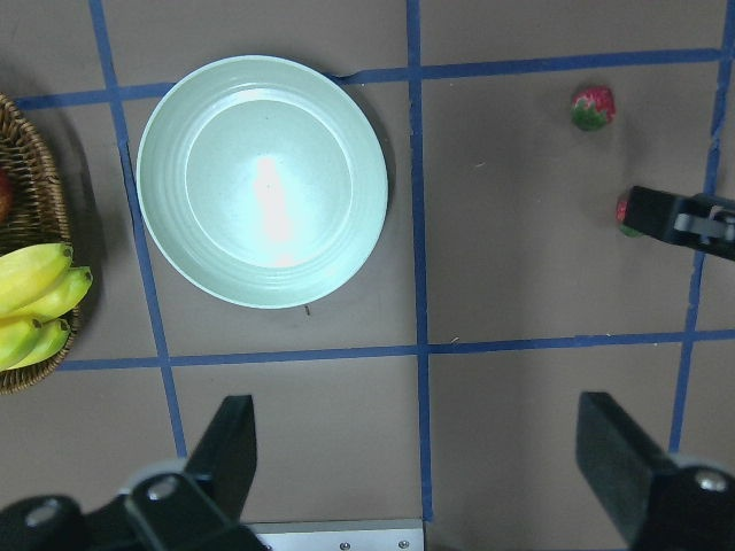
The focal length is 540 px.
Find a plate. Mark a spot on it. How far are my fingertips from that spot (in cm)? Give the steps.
Where the fingertips would meet: pixel (415, 404), depth ~ 15.9 cm
Plate: pixel (261, 175), depth ~ 43.6 cm
Forward = object depth - fingertip depth = 43.6 - 15.9 = 27.7 cm
Right of the fingertips ~ -10.5 cm
Down from the fingertips ~ -11.9 cm
Distance = sqrt(forward**2 + right**2 + down**2) = sqrt(27.7**2 + (-10.5)**2 + (-11.9)**2) = 31.9 cm
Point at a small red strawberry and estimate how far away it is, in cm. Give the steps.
Pixel: (593, 106)
Edge pixels: (593, 87), (593, 130)
Size in the image = 130 - 87 = 43 px
Actual size ~ 3.1 cm
Distance from the camera = focal length * actual size / size in the image = 540 * 3.1 / 43 = 38.9 cm
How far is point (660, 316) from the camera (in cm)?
47.5
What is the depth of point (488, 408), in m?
0.506
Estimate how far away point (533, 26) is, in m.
0.405
